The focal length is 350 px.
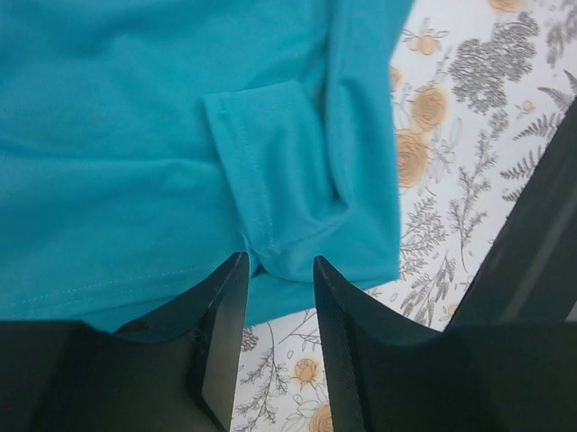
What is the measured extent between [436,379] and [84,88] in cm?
21.9

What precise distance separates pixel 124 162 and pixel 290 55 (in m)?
0.117

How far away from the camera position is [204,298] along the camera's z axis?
0.094 meters

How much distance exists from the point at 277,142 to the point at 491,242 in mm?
210

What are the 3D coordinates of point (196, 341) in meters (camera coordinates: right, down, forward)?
(-0.016, 0.023, 0.067)

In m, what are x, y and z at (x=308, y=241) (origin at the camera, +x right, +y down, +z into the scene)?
(0.016, 0.013, 0.203)

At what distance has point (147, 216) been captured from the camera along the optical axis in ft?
0.707

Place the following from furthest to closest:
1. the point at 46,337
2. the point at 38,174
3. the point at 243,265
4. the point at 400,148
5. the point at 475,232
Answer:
the point at 475,232 → the point at 400,148 → the point at 38,174 → the point at 243,265 → the point at 46,337

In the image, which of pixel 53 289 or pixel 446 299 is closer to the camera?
pixel 53 289

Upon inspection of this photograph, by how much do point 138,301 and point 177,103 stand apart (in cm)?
12.6

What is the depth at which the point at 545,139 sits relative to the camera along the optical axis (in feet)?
0.937

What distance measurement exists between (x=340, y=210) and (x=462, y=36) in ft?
0.540

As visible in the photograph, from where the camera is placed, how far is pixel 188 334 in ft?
0.220

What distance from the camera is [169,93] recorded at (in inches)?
8.04

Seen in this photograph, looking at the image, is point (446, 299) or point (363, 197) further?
point (446, 299)

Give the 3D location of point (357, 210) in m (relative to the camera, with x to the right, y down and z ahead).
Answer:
(0.045, -0.005, 0.211)

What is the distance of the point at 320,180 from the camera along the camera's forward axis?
20.3 centimetres

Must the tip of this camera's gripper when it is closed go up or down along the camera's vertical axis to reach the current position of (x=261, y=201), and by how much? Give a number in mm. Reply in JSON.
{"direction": "up", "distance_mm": 28}

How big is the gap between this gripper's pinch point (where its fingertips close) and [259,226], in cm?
5.9

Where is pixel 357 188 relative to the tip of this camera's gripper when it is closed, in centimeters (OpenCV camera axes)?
(4.7, -3.6, 6.2)

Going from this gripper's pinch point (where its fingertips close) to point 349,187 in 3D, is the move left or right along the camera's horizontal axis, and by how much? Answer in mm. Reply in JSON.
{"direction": "right", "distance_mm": 41}

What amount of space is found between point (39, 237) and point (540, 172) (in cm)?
37.0

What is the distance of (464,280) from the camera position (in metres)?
0.292

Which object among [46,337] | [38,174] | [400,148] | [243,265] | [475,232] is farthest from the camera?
[475,232]

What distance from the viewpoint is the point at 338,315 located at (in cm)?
8.5

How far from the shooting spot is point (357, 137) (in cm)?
21.0
